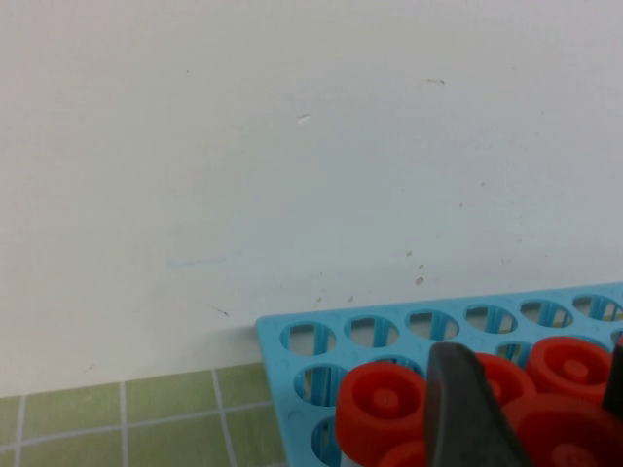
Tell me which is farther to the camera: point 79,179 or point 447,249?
point 447,249

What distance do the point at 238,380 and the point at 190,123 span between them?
0.486 feet

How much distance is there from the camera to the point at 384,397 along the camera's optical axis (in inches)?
6.85

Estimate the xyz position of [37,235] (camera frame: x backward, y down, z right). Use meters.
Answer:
(-0.275, -0.002, -0.127)

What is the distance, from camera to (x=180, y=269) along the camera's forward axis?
303mm

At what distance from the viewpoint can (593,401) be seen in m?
0.174

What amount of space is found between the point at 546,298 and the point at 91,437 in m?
0.249

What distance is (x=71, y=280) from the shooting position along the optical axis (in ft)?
0.952

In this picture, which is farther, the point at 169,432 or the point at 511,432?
the point at 169,432

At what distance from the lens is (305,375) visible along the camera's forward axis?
0.271 m

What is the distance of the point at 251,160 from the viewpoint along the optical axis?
0.284 m

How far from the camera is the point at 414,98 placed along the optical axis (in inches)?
11.42

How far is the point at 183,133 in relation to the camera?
0.269 m

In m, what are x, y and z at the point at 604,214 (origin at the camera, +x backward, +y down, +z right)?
(-0.362, -0.015, 0.176)

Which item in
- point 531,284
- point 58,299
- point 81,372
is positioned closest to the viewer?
point 58,299

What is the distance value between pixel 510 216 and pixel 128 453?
0.786 feet

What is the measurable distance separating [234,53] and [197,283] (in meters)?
0.119
